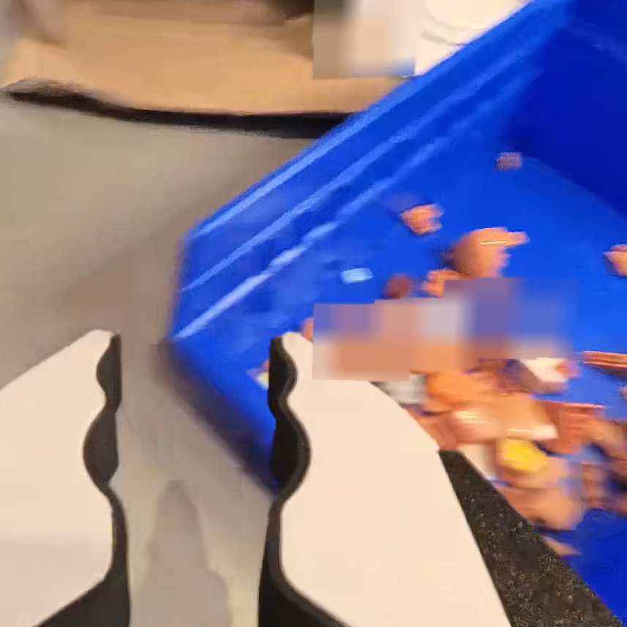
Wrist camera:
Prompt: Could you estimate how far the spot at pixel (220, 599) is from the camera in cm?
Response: 24.1

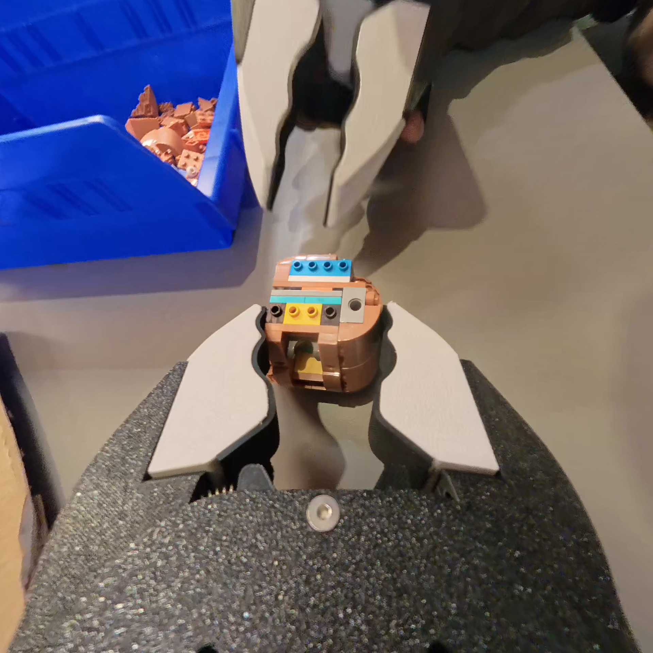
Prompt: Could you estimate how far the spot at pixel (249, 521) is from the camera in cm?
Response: 4.8

